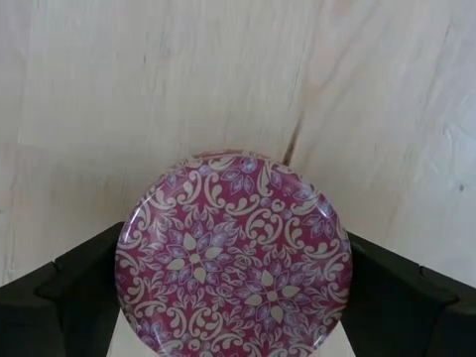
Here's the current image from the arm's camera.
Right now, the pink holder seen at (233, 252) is three centimetres from the gripper tips.
